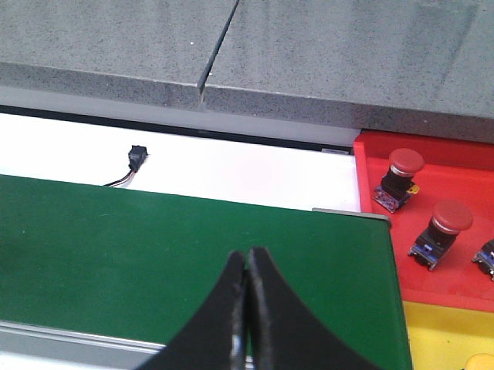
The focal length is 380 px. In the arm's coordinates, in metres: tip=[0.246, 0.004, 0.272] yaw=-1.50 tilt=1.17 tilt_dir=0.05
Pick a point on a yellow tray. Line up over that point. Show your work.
Yellow tray: at (441, 335)
Going straight down, the gripper lands: below the picture
Offset right in the picture ≈ 0.191 m
Offset up in the picture ≈ 0.098 m
Picture right, in the arm's axes = (cos(yaw), sin(yaw)) = (cos(-1.50), sin(-1.50)) = (0.071, -0.997)
Picture up, in the arm's axes = (-sin(yaw), cos(yaw)) = (0.997, 0.071)
Move = offset right × picture right + offset up × picture up = 0.191 × (0.071, -0.997) + 0.098 × (0.997, 0.071) = (0.111, -0.183) m
Goal = tip + move = (0.246, 0.004) + (0.111, -0.183) = (0.357, -0.179) m
Distance to move = √(0.111² + (-0.183)²) = 0.214 m
Lined up before the move (within 0.02 m)? 0.214 ≥ 0.02, so no
